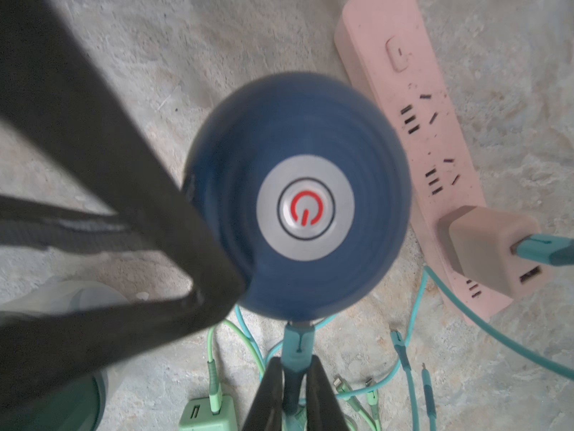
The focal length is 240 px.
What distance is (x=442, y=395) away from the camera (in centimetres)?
22.4

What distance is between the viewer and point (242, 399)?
0.685 feet

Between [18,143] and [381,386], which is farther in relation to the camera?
[381,386]

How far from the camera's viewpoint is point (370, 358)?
0.212 meters

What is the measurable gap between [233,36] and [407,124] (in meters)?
0.130

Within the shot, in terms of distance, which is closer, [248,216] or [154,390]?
[248,216]

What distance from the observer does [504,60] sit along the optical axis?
187 mm

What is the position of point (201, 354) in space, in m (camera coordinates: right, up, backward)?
(-0.072, -0.110, -0.201)

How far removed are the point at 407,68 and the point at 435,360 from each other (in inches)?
9.12

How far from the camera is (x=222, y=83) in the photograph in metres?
0.175

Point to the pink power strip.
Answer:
[417, 130]

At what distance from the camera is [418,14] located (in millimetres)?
151

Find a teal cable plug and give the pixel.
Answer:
[296, 347]

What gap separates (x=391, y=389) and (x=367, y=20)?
276 millimetres

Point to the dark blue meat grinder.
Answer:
(295,208)

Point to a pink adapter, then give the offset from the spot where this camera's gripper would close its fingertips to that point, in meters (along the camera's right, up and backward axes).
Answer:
[491, 246], offset (0.107, 0.040, -0.034)

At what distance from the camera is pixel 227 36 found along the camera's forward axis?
17.2 cm

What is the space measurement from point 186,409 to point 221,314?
7.80 inches

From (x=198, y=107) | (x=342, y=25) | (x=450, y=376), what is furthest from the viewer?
(x=450, y=376)

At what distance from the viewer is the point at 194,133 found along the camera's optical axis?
0.584ft

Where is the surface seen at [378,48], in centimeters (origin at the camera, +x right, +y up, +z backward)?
(5.6, 9.5, -15.2)
